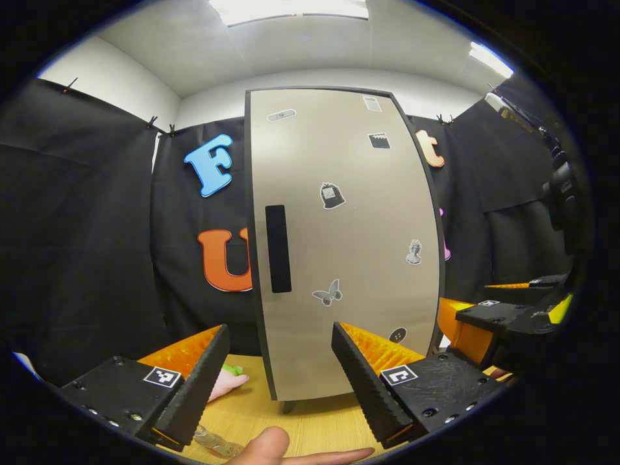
the black vertical handle @ (278,248) distance from lens	32.0 cm
depth excess of point (212,295) over point (337,369)	39.3 cm
the tall beige cabinet @ (345,246) z distance from camera	33.5 cm
lens-to-pink coaster @ (228,384) distance	37.6 cm
point (356,343) or point (298,172) farther away	point (298,172)
point (207,243) depth from viewpoint	73.8 cm
